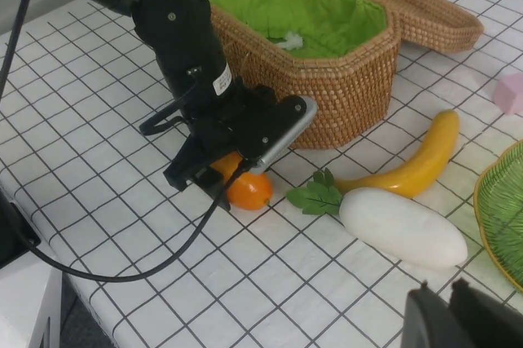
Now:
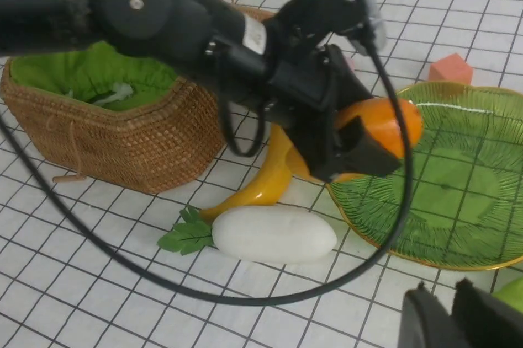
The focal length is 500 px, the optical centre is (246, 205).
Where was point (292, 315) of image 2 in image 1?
[393, 310]
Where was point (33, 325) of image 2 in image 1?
[149, 223]
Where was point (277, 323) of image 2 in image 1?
[375, 311]
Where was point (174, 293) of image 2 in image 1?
[283, 245]
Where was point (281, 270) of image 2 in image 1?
[394, 264]
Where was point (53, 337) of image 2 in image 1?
[164, 241]
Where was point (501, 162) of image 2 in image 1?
out of view
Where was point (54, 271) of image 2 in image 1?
hidden
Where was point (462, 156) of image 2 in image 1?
out of view
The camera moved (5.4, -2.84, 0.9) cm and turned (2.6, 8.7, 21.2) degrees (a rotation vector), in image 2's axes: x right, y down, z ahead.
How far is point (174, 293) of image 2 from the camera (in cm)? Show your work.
Same point in image 1: (283, 245)
Lens distortion: small
Without the rotation = (283, 245) rotated by (-2.6, -8.7, -21.2) degrees = (225, 265)
Parallax in x = 225 - 174 = 51 px
Pixels from centre = 225 - 246 = -21 px
Depth = (focal length · move right - pixels from centre · move ahead) / parallax = (500 · 5.4 - (-21) · 0.9) / 51 = (2700 - (-18.9)) / 51 = 2718.9 / 51 = 53.3 cm
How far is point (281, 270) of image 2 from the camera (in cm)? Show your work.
Same point in image 1: (394, 264)
Lens distortion: small
Without the rotation = (394, 264) rotated by (-2.6, -8.7, -21.2) degrees = (331, 242)
Parallax in x = 331 - 281 = 50 px
Pixels from centre = 331 - 246 = 85 px
Depth = (focal length · move right - pixels from centre · move ahead) / parallax = (500 · 5.4 - 85 · 0.9) / 50 = (2700 - 76.5) / 50 = 2623.5 / 50 = 52.5 cm
